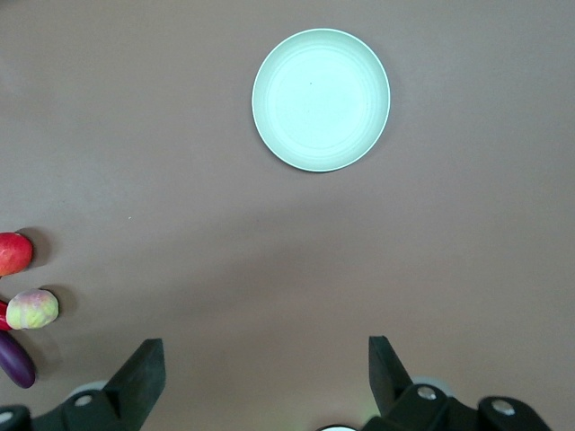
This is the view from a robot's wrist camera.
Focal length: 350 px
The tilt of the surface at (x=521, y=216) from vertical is 90°.
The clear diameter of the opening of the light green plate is 0.209 m.
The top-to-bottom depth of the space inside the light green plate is 0.013 m.
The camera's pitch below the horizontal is 79°.
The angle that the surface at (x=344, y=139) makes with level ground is 3°.
